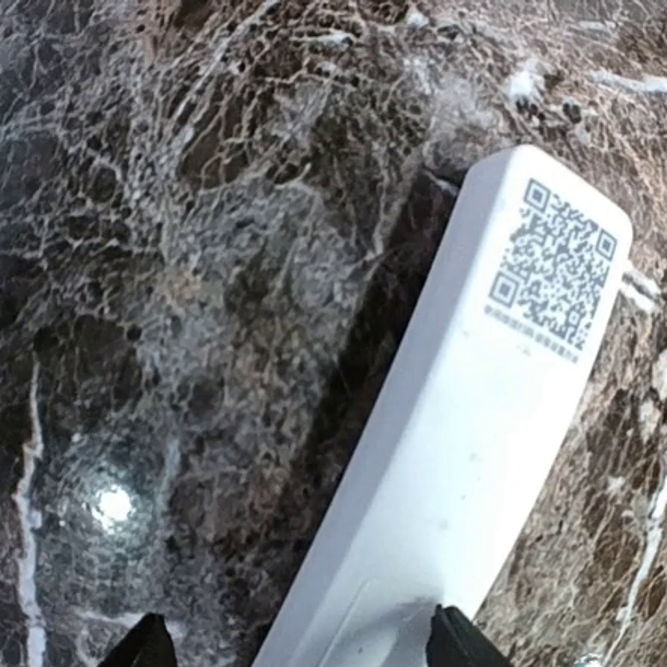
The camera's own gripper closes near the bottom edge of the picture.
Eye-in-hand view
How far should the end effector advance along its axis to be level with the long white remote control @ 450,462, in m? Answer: 0.013 m.
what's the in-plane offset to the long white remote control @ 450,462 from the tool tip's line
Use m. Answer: 0.027 m to the right; 0.033 m up.
